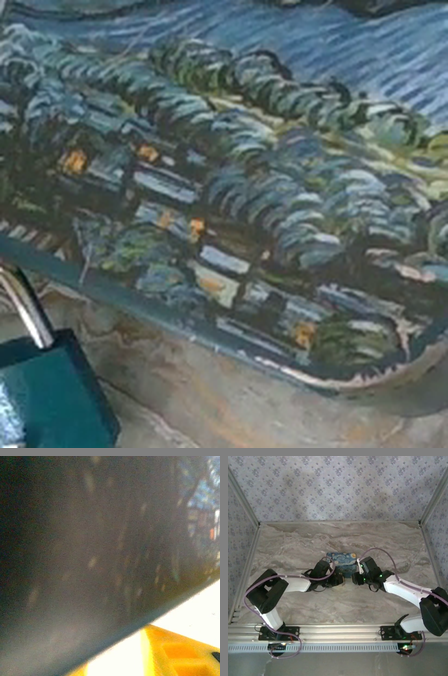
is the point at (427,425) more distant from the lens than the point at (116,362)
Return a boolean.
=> False
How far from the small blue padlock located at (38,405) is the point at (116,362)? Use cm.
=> ~2.4 cm.
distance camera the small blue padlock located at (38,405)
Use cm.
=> ~16.4 cm.
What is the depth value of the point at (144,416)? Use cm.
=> ~17.9 cm.
